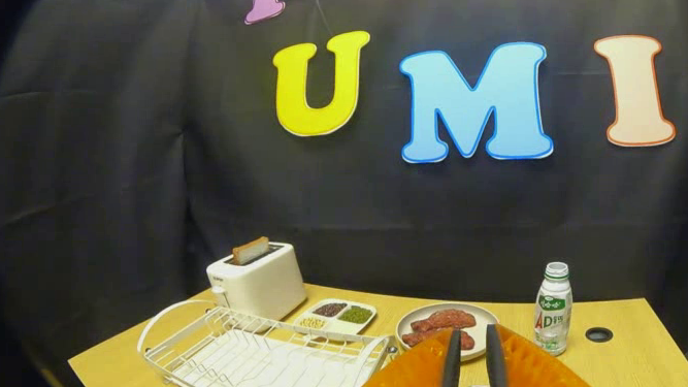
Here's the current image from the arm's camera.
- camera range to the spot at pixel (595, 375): 33.5 cm
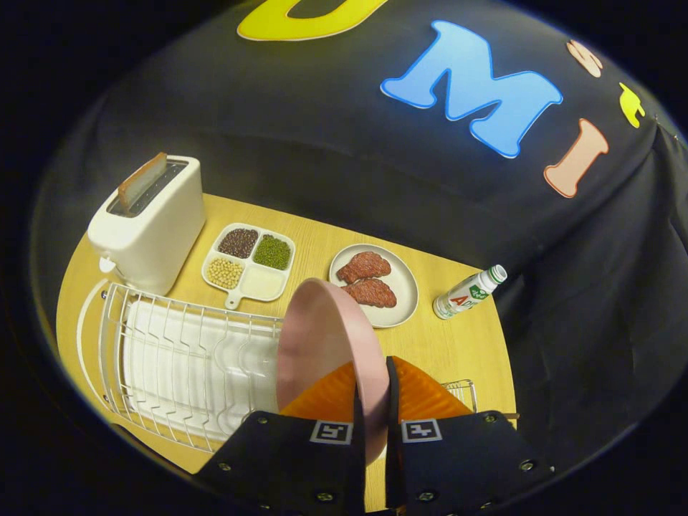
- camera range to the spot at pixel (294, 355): 24.3 cm
